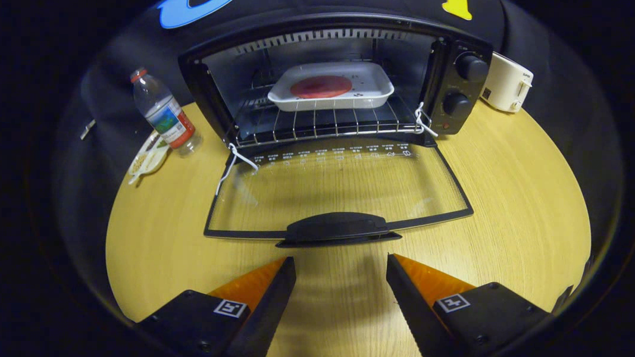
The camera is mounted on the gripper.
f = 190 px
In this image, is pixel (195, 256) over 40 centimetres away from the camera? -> no
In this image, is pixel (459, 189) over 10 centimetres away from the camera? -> yes
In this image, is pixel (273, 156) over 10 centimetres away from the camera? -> yes
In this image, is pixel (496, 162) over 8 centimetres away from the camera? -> yes
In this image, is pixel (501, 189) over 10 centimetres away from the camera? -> yes
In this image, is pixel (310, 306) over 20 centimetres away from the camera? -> no
